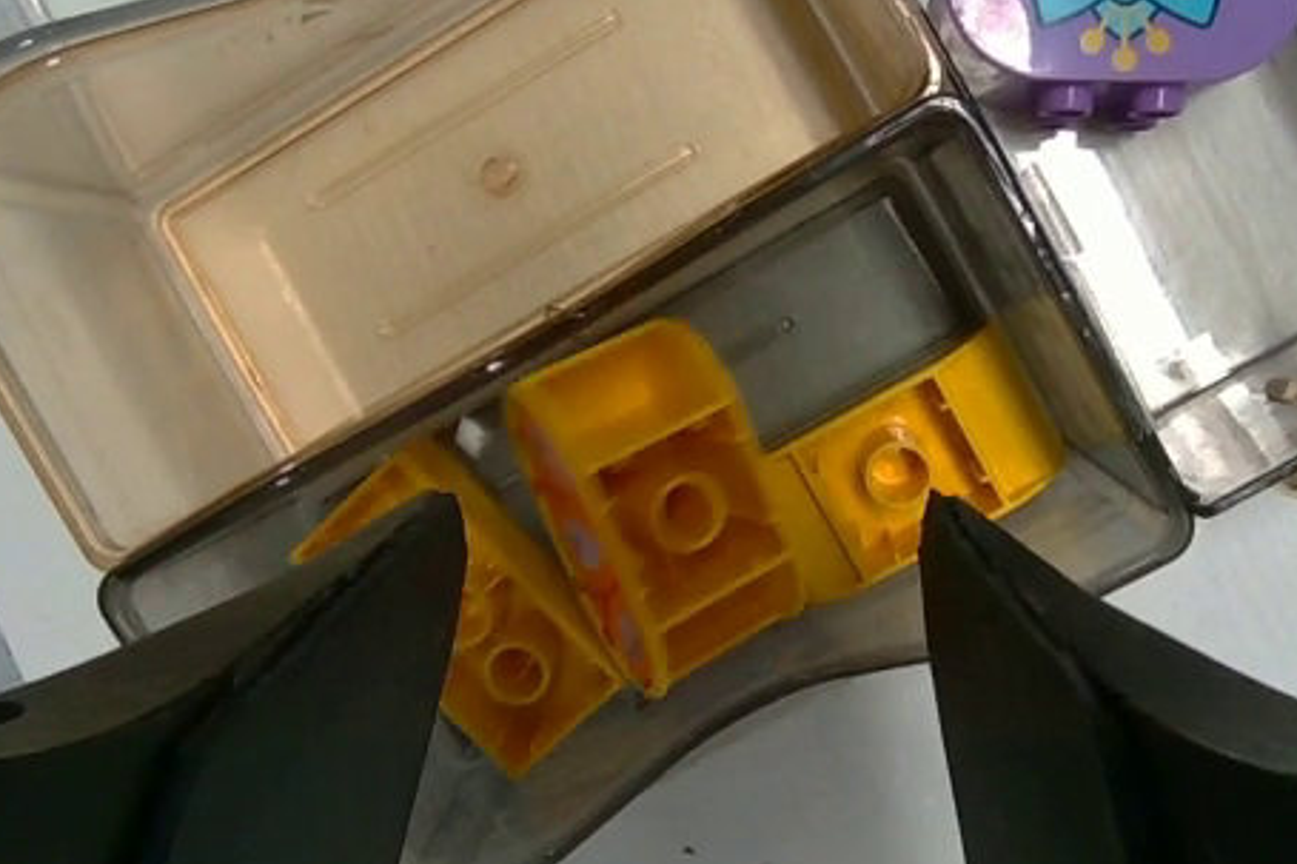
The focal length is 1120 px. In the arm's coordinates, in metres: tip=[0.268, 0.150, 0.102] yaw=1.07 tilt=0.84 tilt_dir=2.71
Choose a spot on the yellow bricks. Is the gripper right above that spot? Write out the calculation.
Yellow bricks: pixel (679, 511)
Where the gripper would land: (720, 478)
Error right in the picture ≈ -0.008 m
Error up in the picture ≈ -0.006 m
Picture right, in the arm's axes = (cos(yaw), sin(yaw)) = (cos(1.07), sin(1.07)) = (0.480, 0.877)
Picture up, in the arm's axes = (-sin(yaw), cos(yaw)) = (-0.877, 0.480)
Move = error right × picture right + error up × picture up = -0.008 × (0.480, 0.877) + (-0.006) × (-0.877, 0.480) = (0.001, -0.010) m
New position = tip + move = (0.268, 0.150) + (0.001, -0.010) = (0.269, 0.140) m
Length of the move = √(0.001² + (-0.010)²) = 0.010 m
Lined up (within 0.02 m)? 0.010 < 0.02, so yes
